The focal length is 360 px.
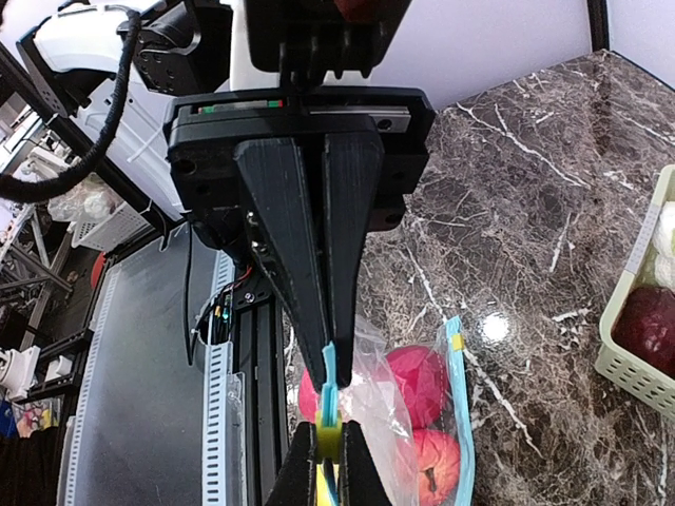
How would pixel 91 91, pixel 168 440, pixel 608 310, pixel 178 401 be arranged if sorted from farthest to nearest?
1. pixel 178 401
2. pixel 168 440
3. pixel 91 91
4. pixel 608 310

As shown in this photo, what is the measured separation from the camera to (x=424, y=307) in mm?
380

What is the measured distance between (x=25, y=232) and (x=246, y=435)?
12.846ft

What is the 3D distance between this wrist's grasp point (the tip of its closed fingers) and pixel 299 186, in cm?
7.4

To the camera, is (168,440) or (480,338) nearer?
(480,338)

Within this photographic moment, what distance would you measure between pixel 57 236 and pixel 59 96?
381.4 centimetres

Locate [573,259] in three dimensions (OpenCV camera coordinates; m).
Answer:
(0.259, 0.006, 0.322)

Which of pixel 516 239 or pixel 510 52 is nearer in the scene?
pixel 516 239

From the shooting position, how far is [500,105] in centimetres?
51.1

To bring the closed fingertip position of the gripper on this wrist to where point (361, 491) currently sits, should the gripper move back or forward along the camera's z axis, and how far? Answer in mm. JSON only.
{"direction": "back", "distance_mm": 33}

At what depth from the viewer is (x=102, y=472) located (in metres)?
0.435

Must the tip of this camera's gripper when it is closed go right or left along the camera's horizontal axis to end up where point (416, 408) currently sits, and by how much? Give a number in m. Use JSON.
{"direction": "right", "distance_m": 0.069}

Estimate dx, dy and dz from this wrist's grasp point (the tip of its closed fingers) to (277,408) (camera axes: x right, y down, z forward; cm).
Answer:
(-5.8, 12.7, 29.8)

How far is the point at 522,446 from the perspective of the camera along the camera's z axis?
251 millimetres

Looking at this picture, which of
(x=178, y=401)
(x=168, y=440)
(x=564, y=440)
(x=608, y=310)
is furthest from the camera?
(x=178, y=401)

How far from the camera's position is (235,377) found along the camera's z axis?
432 millimetres

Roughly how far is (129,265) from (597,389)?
2.894ft

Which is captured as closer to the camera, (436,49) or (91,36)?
(91,36)

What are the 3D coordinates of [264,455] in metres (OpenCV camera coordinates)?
(-0.070, 0.223, 0.354)

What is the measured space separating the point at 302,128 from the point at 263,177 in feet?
0.071

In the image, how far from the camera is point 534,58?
1.709 feet

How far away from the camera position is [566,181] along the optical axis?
376 millimetres

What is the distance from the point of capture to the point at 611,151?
1.191ft

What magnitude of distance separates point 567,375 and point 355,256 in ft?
0.934

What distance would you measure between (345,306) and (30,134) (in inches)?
37.80

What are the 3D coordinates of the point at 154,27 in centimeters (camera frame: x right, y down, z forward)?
(-10.1, -13.2, 16.6)

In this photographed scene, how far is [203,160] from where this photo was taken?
0.114 metres
